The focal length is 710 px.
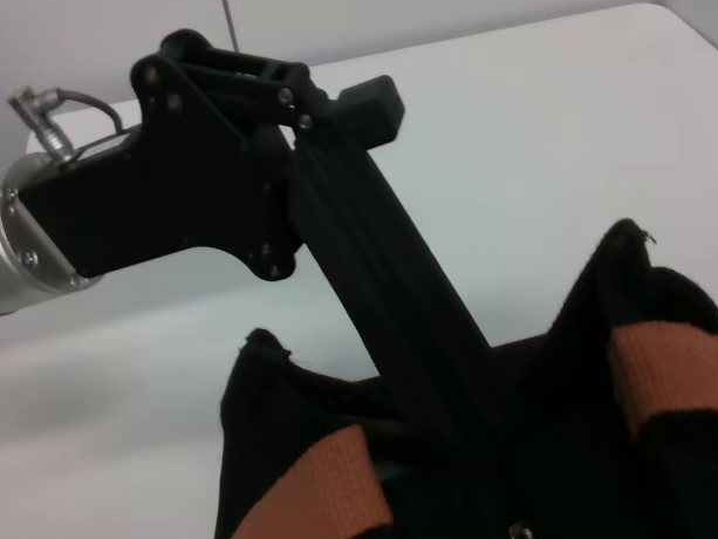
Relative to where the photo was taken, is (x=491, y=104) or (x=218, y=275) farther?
(x=491, y=104)

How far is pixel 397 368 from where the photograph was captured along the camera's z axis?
203 millimetres

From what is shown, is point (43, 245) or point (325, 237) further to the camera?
point (43, 245)

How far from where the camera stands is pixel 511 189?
0.515 meters

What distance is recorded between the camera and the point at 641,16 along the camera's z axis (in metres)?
0.675

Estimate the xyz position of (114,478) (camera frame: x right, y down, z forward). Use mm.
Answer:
(-129, 110, 377)

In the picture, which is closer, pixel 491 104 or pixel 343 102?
pixel 343 102

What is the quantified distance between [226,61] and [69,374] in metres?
0.277

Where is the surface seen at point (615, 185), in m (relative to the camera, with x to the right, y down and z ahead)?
(0.182, -0.060, 0.507)

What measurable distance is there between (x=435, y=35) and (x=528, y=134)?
182 millimetres

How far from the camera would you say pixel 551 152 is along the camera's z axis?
54.0cm

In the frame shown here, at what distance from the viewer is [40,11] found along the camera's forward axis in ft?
1.956

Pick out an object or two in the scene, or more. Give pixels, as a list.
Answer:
- zipper (520, 538)
- bag (567, 462)

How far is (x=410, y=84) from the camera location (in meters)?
0.628

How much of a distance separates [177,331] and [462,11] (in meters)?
0.419

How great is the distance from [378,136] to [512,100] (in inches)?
16.45

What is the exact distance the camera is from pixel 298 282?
0.467 metres

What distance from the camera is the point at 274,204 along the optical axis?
0.229m
